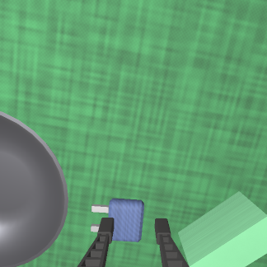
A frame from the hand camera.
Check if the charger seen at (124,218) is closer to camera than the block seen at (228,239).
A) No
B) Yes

A

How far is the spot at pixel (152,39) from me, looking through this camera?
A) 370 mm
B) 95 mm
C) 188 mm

C

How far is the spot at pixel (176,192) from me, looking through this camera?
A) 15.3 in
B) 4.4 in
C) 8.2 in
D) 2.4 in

C

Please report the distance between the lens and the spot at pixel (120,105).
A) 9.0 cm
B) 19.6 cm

B

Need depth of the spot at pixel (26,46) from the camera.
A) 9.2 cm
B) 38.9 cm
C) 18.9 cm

C

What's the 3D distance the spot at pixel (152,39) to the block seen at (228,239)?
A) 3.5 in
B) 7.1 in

B

